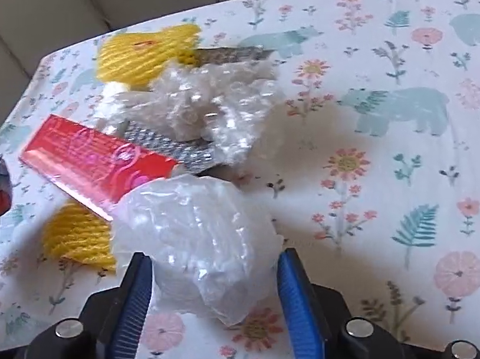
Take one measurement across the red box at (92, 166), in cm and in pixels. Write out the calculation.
Real span ≈ 3.9 cm
Edges: (73, 197), (113, 136)
Span in the image = √((113 - 73)² + (197 - 136)²) = 73 px
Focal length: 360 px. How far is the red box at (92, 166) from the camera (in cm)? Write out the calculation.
Distance from the camera = focal length × real span / span in the image = 360 × 3.9 / 73 = 19.2 cm
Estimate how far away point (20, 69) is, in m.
0.782
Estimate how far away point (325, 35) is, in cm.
24.7
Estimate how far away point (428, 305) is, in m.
0.117
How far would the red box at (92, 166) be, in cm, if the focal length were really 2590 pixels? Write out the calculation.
Distance from the camera = focal length × real span / span in the image = 2590 × 3.9 / 73 = 138.4 cm
